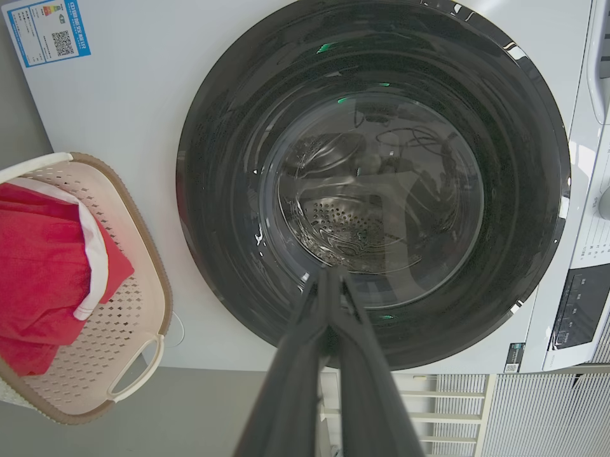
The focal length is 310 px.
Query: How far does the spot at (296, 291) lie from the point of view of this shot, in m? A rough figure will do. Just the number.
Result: 0.42
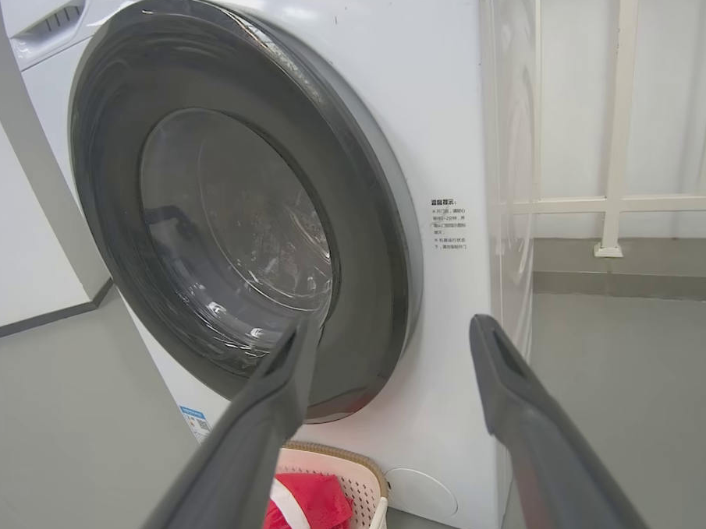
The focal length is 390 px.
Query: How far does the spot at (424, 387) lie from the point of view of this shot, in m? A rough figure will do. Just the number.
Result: 0.42
